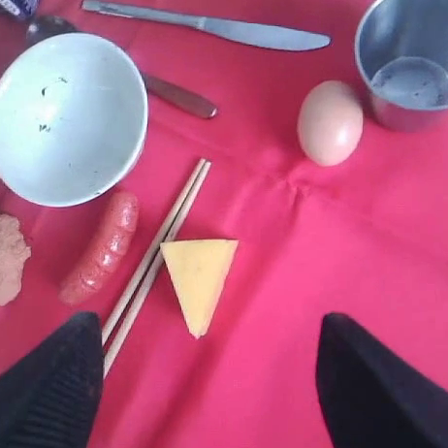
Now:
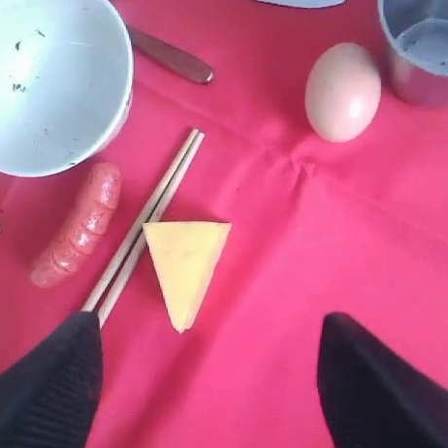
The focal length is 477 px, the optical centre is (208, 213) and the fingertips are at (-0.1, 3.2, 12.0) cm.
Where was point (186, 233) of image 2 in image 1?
[199, 249]
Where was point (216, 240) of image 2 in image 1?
[225, 254]
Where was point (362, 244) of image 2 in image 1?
[354, 254]
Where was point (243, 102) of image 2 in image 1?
[244, 133]
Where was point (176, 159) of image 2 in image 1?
[187, 186]
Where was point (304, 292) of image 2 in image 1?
[305, 297]
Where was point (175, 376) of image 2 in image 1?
[192, 379]
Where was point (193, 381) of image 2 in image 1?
[209, 382]
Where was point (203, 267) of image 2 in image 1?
[214, 279]
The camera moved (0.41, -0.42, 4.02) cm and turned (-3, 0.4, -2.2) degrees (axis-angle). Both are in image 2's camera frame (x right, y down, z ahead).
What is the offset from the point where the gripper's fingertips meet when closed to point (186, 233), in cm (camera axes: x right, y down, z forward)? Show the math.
Match in image 1: (199, 249)
Lens distortion: small
With the camera's turn undone = (199, 249) rotated by (3, -0.4, 2.2) degrees = (195, 224)
Parallax in x = 195 - 186 = 9 px, too small to triangulate
Depth by eye: about 28.8 cm
Right of the camera = (x - centre x) * depth / focal length = (186 - 208) * 28.8 / 477 = -1.3 cm
Down from the camera = (y - centre y) * depth / focal length = (233 - 213) * 28.8 / 477 = 1.2 cm
Offset = (right, down, depth) - fingertips = (-1.3, 1.2, 28.8) - (-0.1, 3.2, 12.0) = (-1.2, -2.0, 16.8) cm
Would the fingertips close on that exact spot? no
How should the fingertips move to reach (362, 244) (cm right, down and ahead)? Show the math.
Match in image 1: (354, 254)
Lens distortion: small
With the camera's turn undone = (354, 254) rotated by (3, -0.4, 2.2) degrees = (349, 234)
Parallax in x = 349 - 362 = -13 px
Pixels from centre = 349 - 208 = 141 px
Depth = (focal length * move right - pixels from centre * move ahead) / parallax = (477 * 0.41 - 141 * 4.02) / (-13) = (195.57 - 566.82) / (-13) = -371.25 / (-13) = 28.6 cm
Right of the camera = (x - centre x) * depth / focal length = (362 - 208) * 28.6 / 477 = 9.2 cm
Down from the camera = (y - centre y) * depth / focal length = (244 - 213) * 28.6 / 477 = 1.9 cm
Offset = (right, down, depth) - fingertips = (9.2, 1.9, 28.6) - (-0.1, 3.2, 12.0) = (9.3, -1.3, 16.6) cm
Would the fingertips close on that exact spot? no
